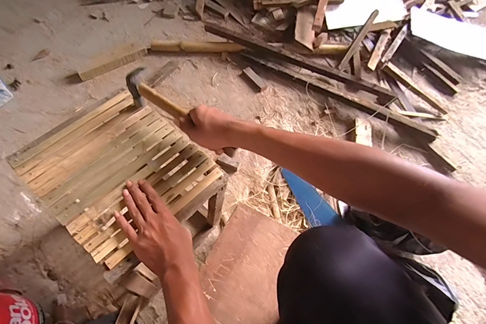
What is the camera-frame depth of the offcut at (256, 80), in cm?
100.9
